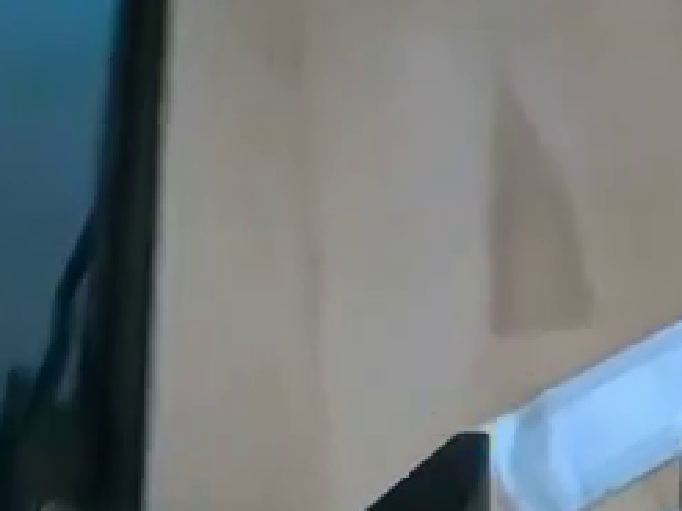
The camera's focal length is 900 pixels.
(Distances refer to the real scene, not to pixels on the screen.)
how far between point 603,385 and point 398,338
I'd say 61 millimeters.
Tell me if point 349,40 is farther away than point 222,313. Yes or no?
yes
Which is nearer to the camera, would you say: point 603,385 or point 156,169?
The nearer one is point 603,385.
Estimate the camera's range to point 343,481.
Point 343,481 sits about 242 millimeters away.
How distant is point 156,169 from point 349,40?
approx 84 millimeters
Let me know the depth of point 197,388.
Point 197,388 sits about 268 millimeters away.
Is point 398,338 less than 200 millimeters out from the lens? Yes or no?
no
